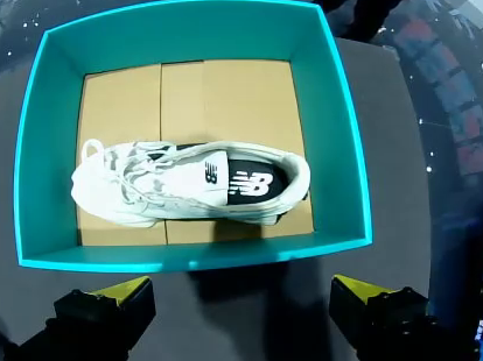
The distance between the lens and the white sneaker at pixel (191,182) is 0.240 m.
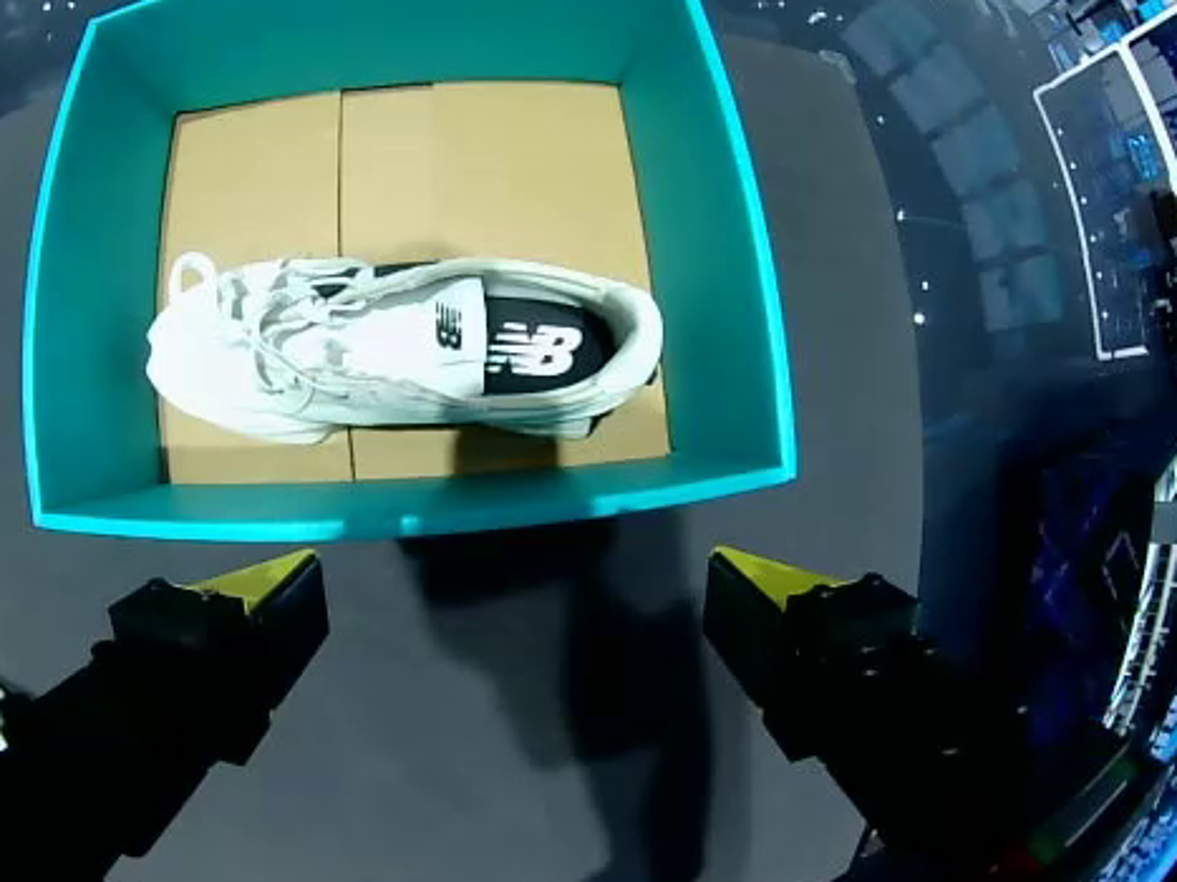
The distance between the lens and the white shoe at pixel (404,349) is 0.240 m.
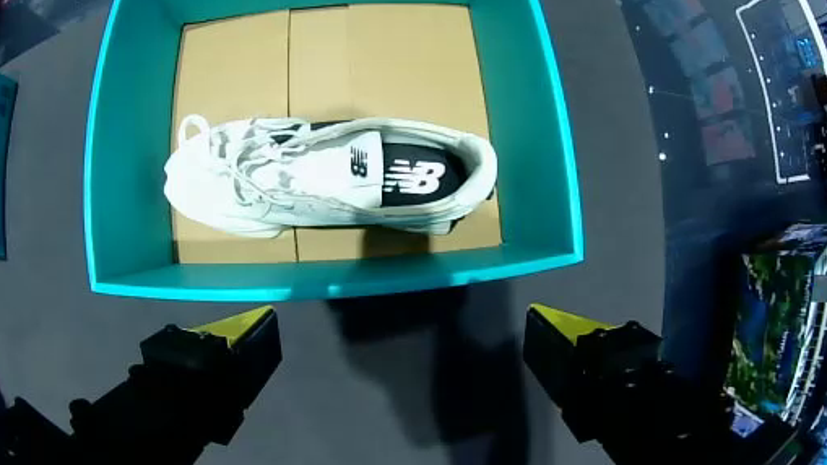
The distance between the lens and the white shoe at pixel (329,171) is 0.240 m.
